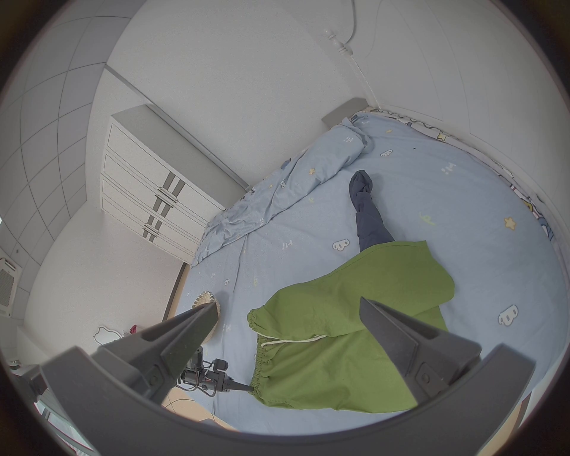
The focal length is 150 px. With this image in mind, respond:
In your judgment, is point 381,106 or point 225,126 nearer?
point 381,106

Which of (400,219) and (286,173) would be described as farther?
(286,173)

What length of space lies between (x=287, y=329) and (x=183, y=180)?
147.8 centimetres

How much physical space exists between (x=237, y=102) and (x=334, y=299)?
1.699 metres

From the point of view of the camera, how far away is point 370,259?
0.289 meters

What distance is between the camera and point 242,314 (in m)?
0.540

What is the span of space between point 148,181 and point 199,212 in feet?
2.075

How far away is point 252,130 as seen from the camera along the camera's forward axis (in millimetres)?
1384

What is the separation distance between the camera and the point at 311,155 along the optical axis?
744 mm

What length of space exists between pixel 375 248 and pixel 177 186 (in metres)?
1.626

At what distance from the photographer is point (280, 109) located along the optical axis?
123.5 cm

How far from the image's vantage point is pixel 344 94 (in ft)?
3.572

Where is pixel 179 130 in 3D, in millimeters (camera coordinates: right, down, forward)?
(-1136, -1061, 1291)

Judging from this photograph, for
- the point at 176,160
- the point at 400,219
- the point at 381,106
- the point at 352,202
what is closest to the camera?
the point at 400,219

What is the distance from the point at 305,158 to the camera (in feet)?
2.523

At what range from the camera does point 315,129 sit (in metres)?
1.352

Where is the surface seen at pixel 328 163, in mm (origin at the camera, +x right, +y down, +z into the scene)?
(196, -292, 642)

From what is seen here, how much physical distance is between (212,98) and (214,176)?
31.95 inches

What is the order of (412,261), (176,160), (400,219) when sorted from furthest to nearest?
(176,160) → (400,219) → (412,261)

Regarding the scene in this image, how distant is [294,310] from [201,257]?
1.142 m

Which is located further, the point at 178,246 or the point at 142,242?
the point at 142,242

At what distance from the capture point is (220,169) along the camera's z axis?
65.26 inches

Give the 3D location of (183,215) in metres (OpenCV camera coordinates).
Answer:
(-1.143, -0.148, 1.538)
